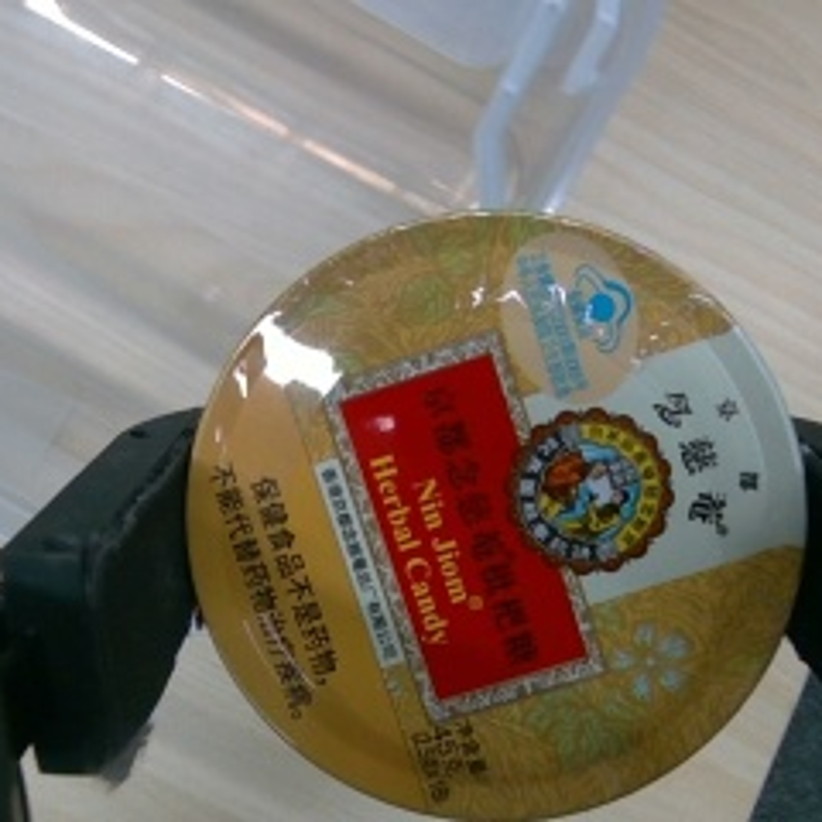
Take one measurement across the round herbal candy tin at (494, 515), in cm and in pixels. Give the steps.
True size ≈ 6.6 cm
Edges: (190, 515), (803, 515)
Size in pixels = 803 - 190 = 613 px
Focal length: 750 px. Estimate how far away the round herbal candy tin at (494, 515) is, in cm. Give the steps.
Distance from the camera = focal length · true size / size in pixels = 750 · 6.6 / 613 = 8.1 cm
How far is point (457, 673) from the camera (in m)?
0.078
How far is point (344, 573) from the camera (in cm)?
7.8
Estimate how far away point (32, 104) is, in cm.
25.1
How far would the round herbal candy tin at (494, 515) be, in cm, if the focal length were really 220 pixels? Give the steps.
Distance from the camera = focal length · true size / size in pixels = 220 · 6.6 / 613 = 2.4 cm
